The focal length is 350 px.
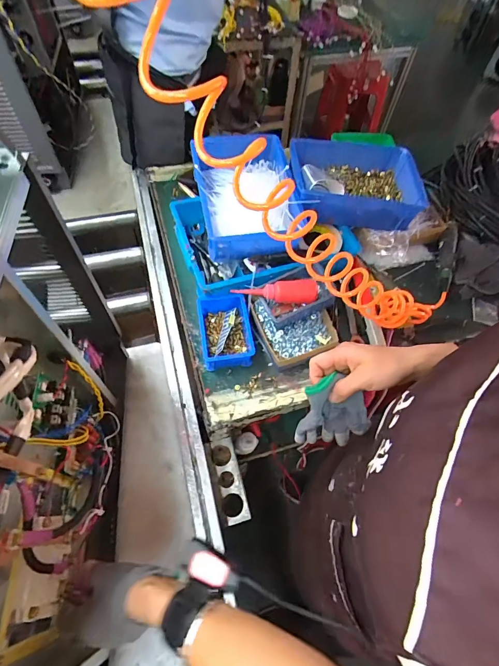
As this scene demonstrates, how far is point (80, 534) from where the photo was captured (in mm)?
488

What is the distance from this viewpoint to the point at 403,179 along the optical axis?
83.7 cm

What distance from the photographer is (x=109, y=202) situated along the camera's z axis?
0.991 m

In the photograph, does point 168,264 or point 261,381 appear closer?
point 261,381

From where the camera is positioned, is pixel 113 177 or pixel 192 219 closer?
pixel 192 219

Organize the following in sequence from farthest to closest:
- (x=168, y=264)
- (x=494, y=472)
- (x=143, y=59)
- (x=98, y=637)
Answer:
(x=168, y=264)
(x=98, y=637)
(x=143, y=59)
(x=494, y=472)

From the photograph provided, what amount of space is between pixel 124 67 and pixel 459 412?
107.7 centimetres

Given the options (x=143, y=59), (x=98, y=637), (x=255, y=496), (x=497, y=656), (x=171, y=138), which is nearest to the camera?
(x=497, y=656)

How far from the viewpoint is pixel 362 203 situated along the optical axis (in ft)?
2.531

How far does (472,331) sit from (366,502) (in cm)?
64.8

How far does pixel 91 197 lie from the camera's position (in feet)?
3.255

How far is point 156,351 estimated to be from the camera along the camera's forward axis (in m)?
0.740

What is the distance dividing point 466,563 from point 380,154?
90.9 centimetres

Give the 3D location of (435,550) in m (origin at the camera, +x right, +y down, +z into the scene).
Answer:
(0.100, 0.117, 0.188)

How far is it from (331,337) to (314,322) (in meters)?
0.049

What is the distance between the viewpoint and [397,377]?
0.410m

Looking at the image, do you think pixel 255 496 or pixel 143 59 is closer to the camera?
pixel 143 59

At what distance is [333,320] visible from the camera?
73.3cm

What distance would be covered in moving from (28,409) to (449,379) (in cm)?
40.9

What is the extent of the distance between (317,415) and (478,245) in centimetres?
70.3

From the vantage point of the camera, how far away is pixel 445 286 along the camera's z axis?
2.621 feet

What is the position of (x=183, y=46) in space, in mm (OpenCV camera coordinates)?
(-152, -659, 807)

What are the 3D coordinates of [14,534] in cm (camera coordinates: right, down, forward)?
(-22.7, 19.5, 34.0)
